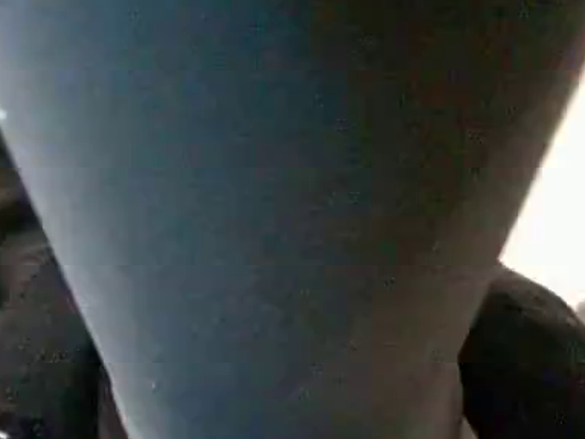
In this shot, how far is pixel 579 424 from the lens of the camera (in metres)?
0.070

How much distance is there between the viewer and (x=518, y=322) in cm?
8.2

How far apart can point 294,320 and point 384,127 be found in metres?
0.019

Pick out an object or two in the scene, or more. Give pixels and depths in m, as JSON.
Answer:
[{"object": "leg", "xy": [258, 157], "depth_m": 0.042}]

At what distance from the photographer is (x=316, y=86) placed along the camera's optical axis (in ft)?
0.127

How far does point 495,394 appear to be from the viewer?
0.077 metres

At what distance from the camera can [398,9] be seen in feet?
0.121

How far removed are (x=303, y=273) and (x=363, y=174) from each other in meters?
0.010

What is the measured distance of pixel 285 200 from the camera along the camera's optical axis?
0.145 ft

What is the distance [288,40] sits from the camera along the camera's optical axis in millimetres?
37

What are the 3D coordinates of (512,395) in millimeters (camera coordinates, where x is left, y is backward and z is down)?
(-26, -76, 21)

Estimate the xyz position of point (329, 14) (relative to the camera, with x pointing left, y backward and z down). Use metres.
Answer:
(-0.002, -0.036, -0.012)

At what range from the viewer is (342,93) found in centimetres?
3.9
